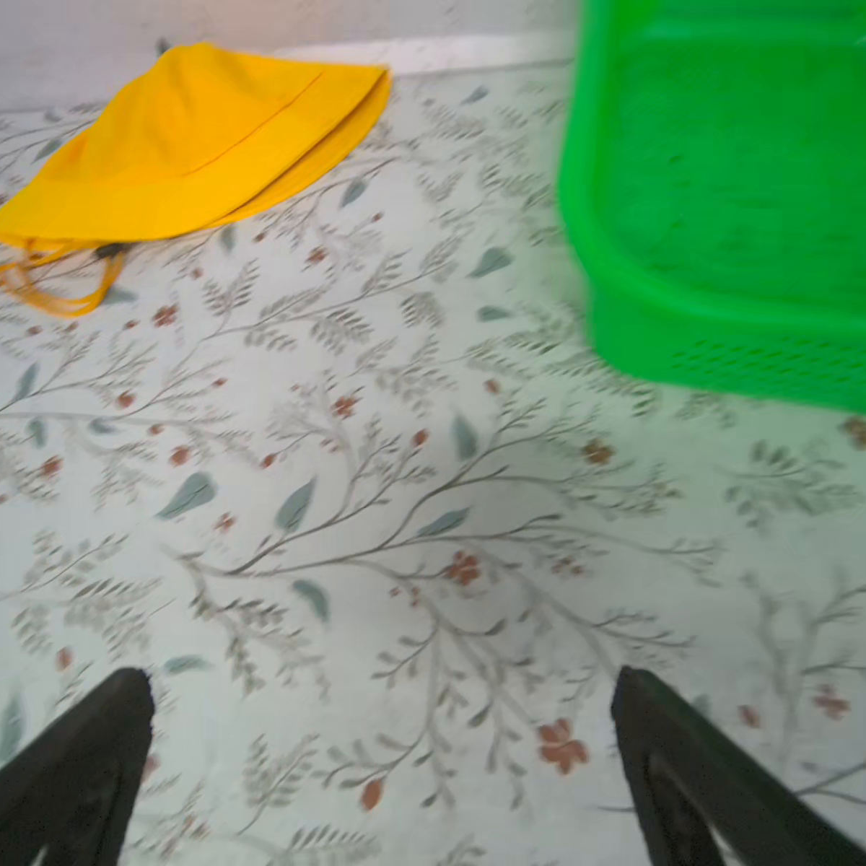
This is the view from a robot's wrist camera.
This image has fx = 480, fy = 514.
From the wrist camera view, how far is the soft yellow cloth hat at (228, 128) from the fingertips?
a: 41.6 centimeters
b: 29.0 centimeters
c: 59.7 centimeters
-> a
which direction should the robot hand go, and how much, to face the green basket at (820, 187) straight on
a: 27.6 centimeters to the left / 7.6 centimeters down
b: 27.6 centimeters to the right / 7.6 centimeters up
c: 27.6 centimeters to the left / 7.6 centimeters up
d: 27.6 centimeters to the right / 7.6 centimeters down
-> b
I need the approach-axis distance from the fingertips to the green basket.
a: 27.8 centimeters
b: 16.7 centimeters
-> a
